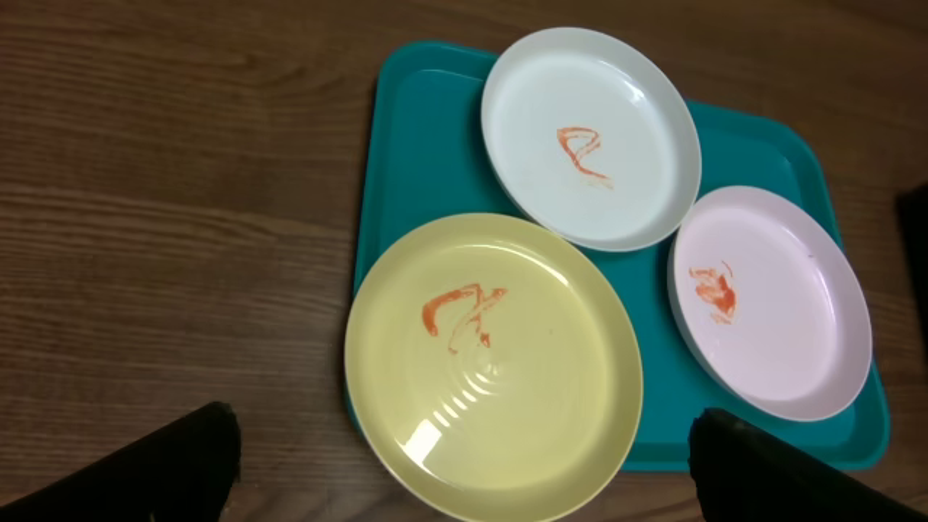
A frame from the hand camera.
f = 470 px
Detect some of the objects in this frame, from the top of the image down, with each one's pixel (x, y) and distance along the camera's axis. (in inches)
white plate: [582, 131]; 14.7 in
teal tray: [428, 161]; 13.4 in
white plate: [763, 297]; 15.0 in
yellow plate: [493, 370]; 11.5 in

